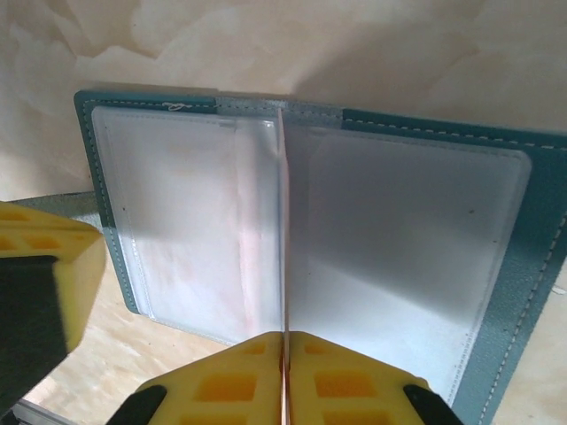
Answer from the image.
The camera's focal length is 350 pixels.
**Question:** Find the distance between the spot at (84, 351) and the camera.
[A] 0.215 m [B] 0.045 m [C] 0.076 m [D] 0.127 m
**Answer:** [A]

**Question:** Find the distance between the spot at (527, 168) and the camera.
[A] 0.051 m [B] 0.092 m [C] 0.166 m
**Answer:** [B]

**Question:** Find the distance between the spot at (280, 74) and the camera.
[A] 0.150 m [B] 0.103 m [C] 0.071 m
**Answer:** [B]

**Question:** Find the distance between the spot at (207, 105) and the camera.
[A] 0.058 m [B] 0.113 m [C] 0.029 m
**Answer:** [B]

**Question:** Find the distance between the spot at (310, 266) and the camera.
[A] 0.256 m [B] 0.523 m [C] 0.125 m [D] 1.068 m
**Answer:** [C]

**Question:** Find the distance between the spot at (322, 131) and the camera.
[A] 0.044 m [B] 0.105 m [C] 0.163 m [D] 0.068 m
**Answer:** [B]

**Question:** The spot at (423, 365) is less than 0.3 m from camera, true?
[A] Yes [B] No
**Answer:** [A]

